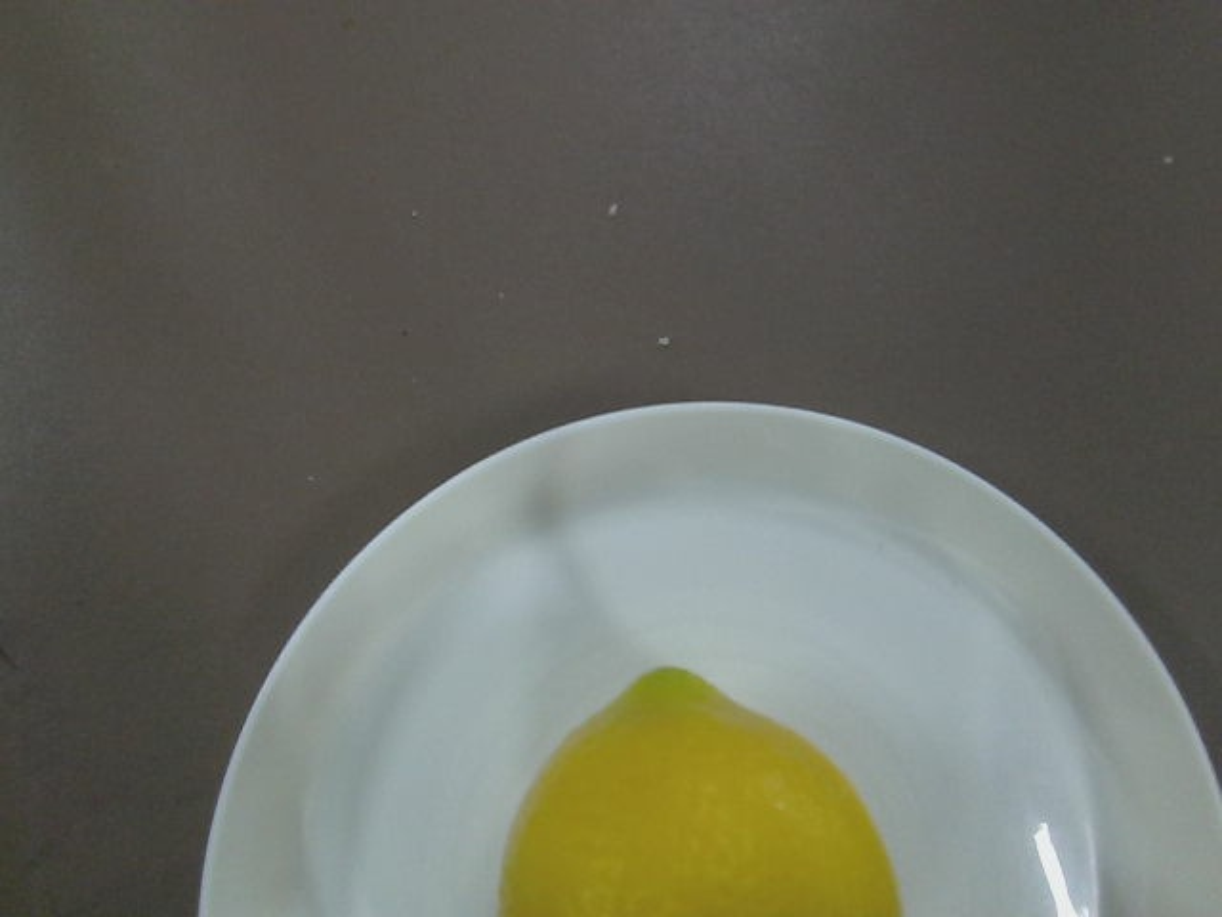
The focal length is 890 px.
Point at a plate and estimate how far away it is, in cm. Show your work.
Position in the image: (382, 631)
Edge pixels: (277, 660), (1158, 660)
Size in the image = 1158 - 277 = 881 px
Real size: about 17.2 cm
Depth = focal length * real size / size in the image = 890 * 17.2 / 881 = 17.4 cm
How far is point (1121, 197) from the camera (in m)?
0.21
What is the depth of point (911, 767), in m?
0.18
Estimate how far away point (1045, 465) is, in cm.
19.5
